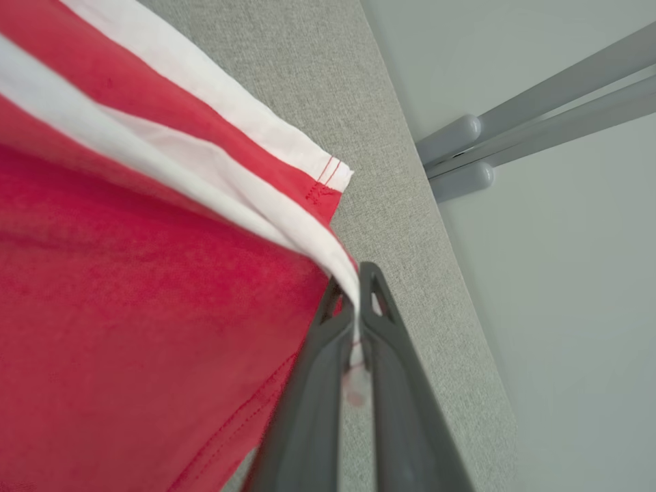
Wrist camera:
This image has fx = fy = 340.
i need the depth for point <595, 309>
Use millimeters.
421mm
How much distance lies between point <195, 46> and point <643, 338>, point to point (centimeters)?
54.8cm
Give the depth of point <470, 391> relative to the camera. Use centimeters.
27.6cm
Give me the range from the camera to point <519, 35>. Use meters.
0.373m
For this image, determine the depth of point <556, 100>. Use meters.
0.366m
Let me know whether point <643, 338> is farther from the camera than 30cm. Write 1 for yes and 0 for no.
1
